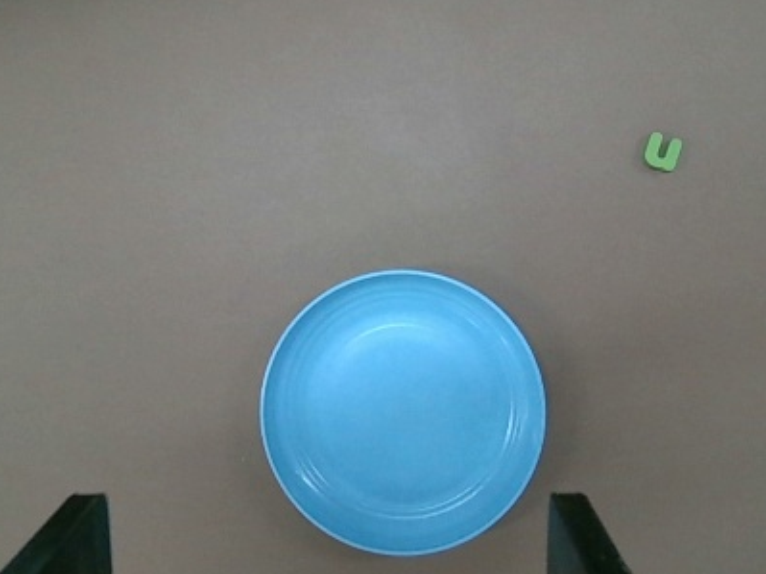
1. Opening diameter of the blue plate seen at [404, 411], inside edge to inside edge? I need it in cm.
Around 18.6 cm
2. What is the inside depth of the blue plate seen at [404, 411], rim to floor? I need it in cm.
Around 1.4 cm
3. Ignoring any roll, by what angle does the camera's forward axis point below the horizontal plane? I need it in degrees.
Around 86 deg
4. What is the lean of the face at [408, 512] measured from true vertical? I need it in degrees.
Around 75 deg
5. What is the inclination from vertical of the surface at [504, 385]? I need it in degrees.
Around 74 deg
